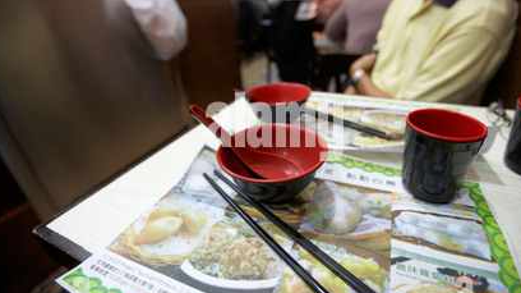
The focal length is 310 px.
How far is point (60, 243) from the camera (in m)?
0.281
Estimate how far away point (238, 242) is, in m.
0.281
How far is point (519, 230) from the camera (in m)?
0.279
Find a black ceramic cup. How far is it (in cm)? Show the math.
Location: (439, 152)
Endpoints: (423, 200), (455, 111)
Span in the image = √((455 − 423)² + (200 − 111)²) = 95 px
True span ≈ 8.9 cm
Distance = focal length × true span / span in the image = 310 × 8.9 / 95 = 29.0 cm
